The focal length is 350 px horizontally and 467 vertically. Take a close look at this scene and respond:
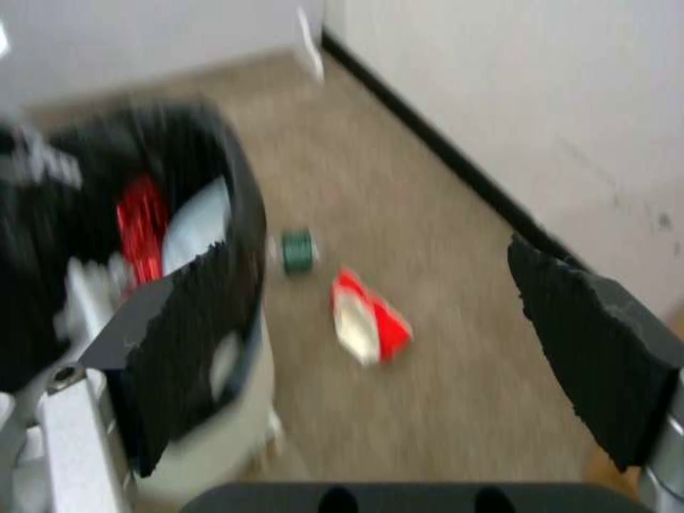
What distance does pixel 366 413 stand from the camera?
57.1 cm

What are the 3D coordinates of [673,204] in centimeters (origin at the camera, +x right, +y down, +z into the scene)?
(60.3, -7.4, 62.8)

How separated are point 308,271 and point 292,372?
16.3 cm

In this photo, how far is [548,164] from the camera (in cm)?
76.7

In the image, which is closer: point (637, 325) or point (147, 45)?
point (637, 325)

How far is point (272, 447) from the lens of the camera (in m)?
0.48

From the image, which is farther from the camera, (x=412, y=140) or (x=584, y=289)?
(x=412, y=140)

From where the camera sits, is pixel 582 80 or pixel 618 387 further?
pixel 582 80

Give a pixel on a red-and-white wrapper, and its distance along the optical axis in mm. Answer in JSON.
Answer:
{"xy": [367, 323], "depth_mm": 604}

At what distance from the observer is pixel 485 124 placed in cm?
84.9

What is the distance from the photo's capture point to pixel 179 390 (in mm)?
92

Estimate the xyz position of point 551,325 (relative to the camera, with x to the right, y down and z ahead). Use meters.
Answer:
(0.061, 0.015, 0.100)

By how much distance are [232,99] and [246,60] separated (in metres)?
0.16

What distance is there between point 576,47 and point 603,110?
105 millimetres

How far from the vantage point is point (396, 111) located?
1.04 metres

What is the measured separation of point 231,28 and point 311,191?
18.13 inches

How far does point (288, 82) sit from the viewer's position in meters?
1.03

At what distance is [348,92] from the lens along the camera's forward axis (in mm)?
1067
